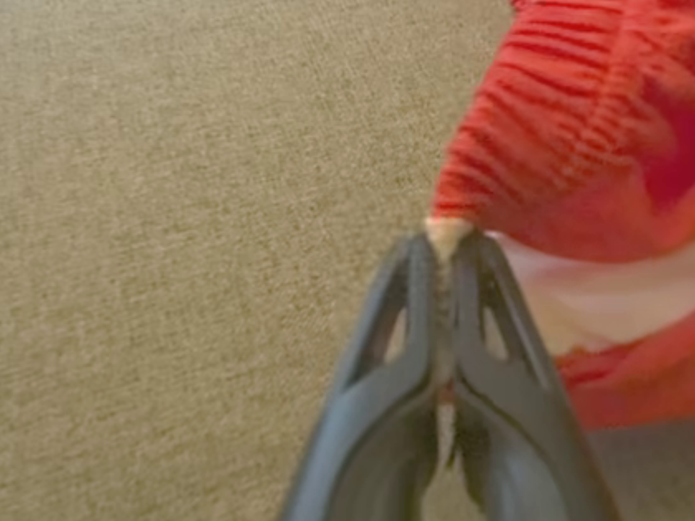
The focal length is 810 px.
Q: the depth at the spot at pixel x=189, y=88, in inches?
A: 7.8 inches
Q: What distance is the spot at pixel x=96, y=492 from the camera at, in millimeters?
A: 140 millimeters
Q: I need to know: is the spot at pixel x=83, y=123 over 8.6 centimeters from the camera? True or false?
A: true
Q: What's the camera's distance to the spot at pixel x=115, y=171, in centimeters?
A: 18.2 centimeters
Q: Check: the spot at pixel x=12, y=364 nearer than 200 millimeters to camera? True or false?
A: true
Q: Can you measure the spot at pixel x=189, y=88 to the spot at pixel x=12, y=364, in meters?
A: 0.077 meters
